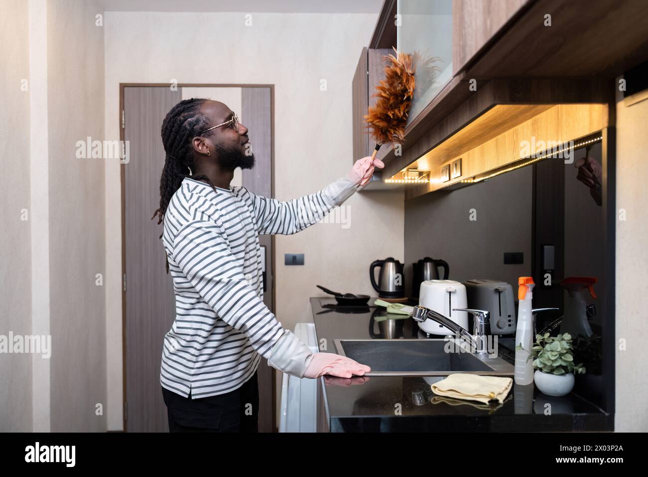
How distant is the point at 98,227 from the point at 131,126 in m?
0.59

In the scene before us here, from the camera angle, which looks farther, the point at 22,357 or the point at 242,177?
the point at 242,177

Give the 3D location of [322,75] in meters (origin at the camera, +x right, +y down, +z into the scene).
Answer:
(-0.01, -0.93, 2.94)

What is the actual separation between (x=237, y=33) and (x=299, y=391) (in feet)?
6.61

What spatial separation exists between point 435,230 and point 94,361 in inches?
74.6

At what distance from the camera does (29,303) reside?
214 centimetres

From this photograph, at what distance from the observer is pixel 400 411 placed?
1.06m

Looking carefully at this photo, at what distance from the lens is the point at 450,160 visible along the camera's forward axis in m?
2.07

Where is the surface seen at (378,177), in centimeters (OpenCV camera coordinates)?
(26, -29, 248)

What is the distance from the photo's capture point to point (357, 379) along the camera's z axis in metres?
1.30

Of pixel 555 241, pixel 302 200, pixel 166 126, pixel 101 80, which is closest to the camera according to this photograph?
pixel 555 241

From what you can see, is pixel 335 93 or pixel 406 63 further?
pixel 335 93

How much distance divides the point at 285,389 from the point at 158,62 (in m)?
1.96

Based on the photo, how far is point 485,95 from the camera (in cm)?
103

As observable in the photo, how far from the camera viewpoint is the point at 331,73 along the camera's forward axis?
2.94 m

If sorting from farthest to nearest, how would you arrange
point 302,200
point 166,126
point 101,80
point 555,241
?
point 101,80 → point 302,200 → point 166,126 → point 555,241

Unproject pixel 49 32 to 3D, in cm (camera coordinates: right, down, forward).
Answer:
(-118, -89, 222)

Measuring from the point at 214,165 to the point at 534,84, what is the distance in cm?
94

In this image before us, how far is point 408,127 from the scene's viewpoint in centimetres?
146

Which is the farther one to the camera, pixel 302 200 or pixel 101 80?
pixel 101 80

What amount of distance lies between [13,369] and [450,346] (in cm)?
166

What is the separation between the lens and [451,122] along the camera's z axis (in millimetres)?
1238

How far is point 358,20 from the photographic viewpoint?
2932 millimetres
